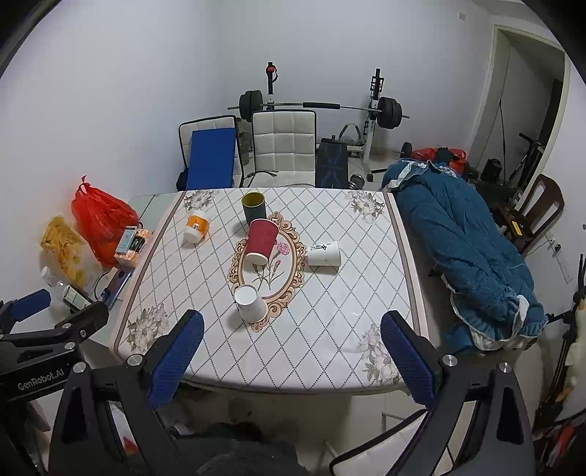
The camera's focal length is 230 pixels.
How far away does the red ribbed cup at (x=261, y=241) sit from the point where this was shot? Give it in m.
Around 0.609 m
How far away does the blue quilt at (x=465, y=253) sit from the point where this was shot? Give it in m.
Around 1.015 m
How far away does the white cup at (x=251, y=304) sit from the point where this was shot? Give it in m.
Around 0.493 m
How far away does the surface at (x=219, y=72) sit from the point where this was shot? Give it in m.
Around 1.559 m
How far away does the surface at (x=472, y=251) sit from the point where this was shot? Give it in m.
Around 1.008 m
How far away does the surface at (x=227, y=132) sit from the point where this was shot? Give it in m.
Around 1.158 m
